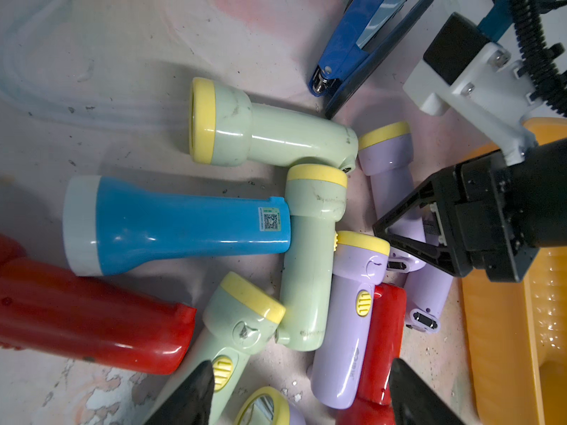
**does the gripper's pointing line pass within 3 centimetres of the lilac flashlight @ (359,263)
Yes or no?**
No

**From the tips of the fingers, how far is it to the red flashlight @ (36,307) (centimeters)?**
12.0

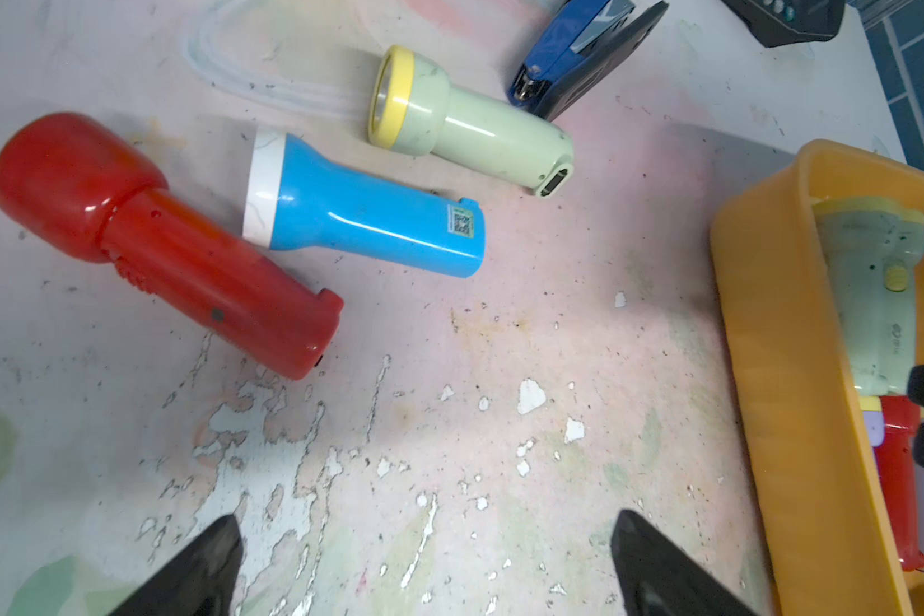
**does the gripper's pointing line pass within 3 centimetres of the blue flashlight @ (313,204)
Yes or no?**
No

